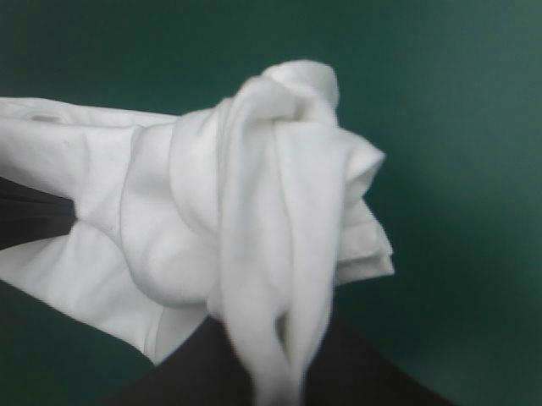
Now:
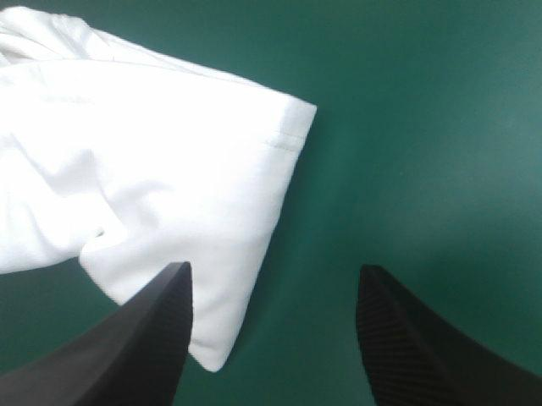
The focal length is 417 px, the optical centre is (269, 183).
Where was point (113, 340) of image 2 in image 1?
on the gripper
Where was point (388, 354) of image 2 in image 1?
on the gripper
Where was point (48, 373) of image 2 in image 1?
on the gripper
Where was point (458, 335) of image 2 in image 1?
on the gripper
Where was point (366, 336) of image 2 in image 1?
on the gripper
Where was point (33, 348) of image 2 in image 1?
out of view
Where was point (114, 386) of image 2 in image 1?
on the gripper
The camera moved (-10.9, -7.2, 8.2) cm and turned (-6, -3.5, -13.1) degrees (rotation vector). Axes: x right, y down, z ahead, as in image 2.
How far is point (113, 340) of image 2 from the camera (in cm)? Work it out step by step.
Match in image 1: it moves with the camera, so can't triangulate
Depth ≈ 7.8 cm
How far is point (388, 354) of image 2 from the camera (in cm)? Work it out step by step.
Match in image 1: it moves with the camera, so can't triangulate
Depth ≈ 9.5 cm
